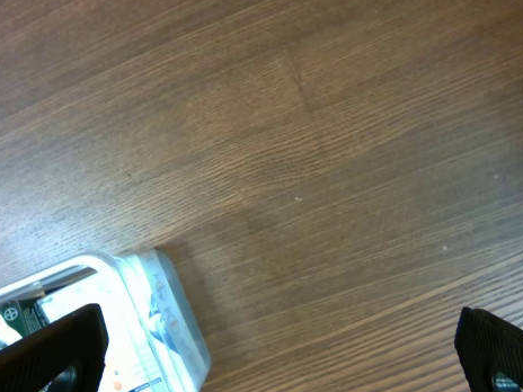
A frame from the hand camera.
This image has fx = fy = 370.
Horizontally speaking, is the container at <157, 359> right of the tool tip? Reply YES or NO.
NO
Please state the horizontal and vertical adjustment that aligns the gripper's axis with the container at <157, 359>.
0.092 m left; 0.139 m down.
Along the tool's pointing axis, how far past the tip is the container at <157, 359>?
Approximately 0.106 m.
